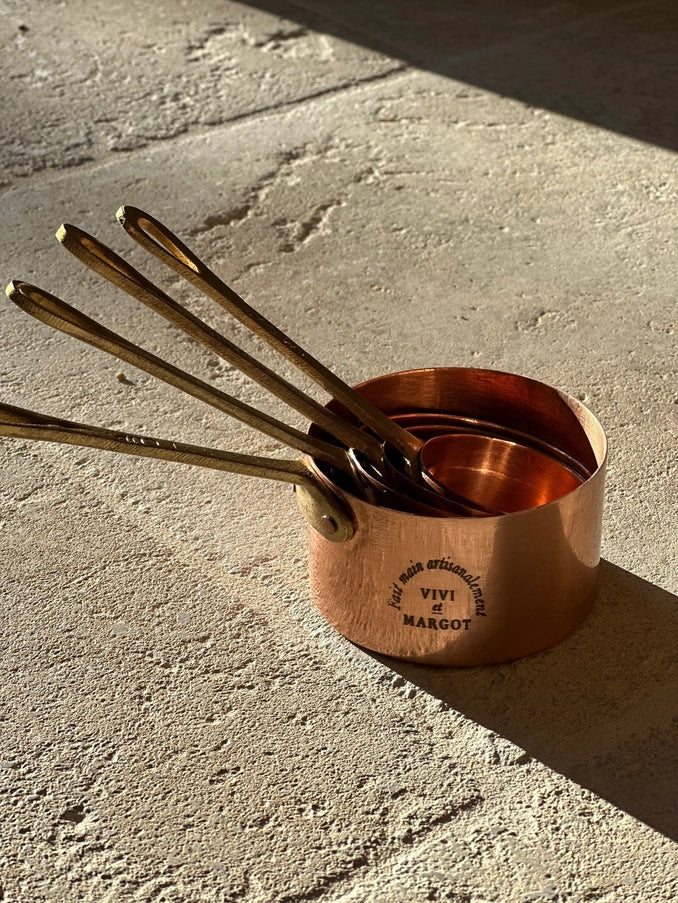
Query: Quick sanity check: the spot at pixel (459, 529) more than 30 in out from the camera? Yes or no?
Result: no
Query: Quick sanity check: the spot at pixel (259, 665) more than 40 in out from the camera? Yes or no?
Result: no
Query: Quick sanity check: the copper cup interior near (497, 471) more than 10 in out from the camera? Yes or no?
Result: yes
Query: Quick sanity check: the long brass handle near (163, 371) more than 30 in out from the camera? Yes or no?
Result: no
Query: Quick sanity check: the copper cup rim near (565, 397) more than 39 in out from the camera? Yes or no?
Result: no
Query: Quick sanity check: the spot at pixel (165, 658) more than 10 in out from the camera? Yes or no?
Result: yes
